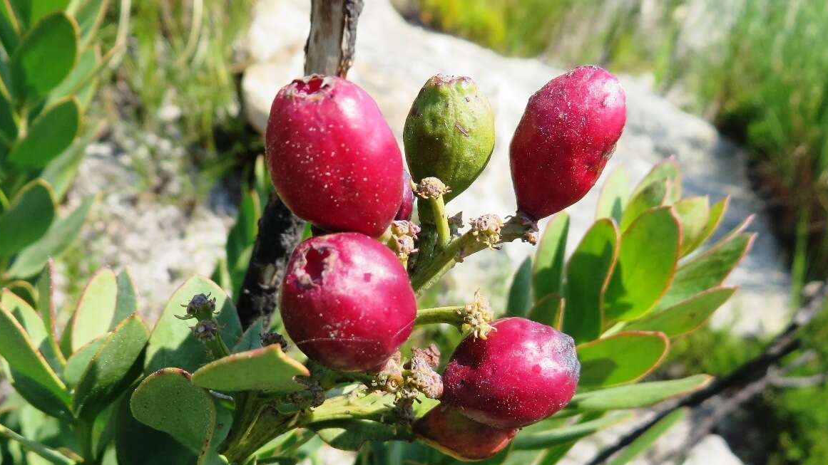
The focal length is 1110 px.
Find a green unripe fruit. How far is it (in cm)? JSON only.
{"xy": [449, 132], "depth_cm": 14.9}
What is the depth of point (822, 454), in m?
0.597
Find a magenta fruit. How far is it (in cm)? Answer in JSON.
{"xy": [334, 155], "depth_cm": 13.8}
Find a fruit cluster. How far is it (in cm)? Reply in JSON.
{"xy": [409, 258], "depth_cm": 15.3}
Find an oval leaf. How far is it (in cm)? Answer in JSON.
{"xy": [590, 280], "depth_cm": 20.4}
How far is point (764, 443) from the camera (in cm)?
63.7
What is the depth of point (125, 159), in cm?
54.0
